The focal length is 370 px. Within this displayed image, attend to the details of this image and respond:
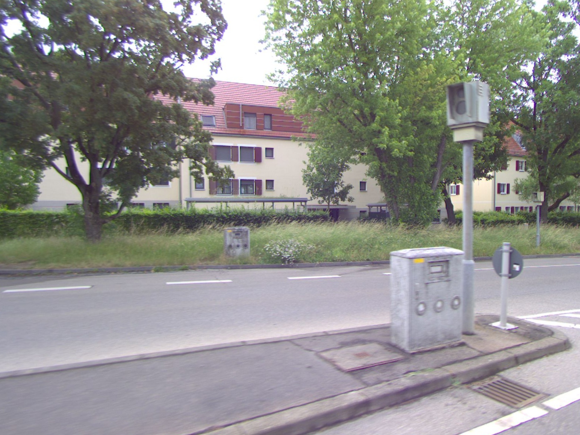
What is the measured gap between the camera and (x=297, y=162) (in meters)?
34.6

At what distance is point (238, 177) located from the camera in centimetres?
3303

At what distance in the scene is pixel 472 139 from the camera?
13.9 feet

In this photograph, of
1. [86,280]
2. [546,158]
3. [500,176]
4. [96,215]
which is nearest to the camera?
[86,280]

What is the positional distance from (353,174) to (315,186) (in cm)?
912

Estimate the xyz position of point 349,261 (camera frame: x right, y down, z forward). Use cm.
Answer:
(207, 145, 1260)

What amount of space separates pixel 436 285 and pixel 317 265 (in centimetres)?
805

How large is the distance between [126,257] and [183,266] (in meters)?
1.83

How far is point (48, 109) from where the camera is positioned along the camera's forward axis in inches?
441

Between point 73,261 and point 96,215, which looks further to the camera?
point 96,215

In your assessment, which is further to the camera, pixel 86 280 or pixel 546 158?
pixel 546 158

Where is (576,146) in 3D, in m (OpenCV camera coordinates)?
(20.49, -4.89, 25.15)

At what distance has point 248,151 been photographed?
110 ft

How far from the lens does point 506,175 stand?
45.7 metres

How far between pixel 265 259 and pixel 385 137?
7.05 meters

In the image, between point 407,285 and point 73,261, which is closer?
point 407,285

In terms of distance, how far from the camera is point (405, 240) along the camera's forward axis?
15.0 meters

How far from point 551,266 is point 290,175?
24691 millimetres

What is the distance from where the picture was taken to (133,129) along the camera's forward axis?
42.8 ft

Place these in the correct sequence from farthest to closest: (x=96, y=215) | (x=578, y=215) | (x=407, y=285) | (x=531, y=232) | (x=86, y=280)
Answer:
(x=578, y=215)
(x=531, y=232)
(x=96, y=215)
(x=86, y=280)
(x=407, y=285)

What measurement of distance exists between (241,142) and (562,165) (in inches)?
993

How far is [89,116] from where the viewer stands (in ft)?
38.4

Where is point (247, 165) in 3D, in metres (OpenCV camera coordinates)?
(-3.68, -4.43, 33.25)
